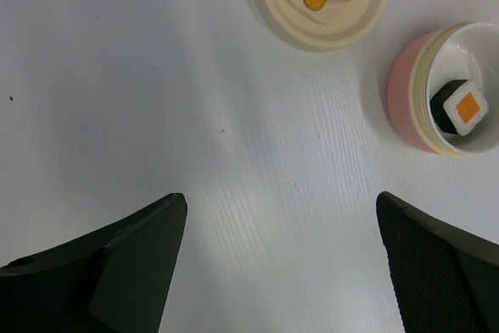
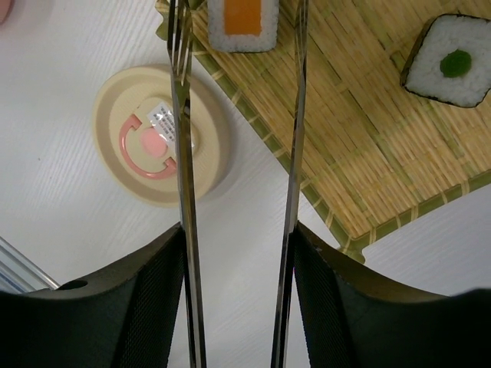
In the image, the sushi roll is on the right.
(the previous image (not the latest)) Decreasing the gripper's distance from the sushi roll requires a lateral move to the right.
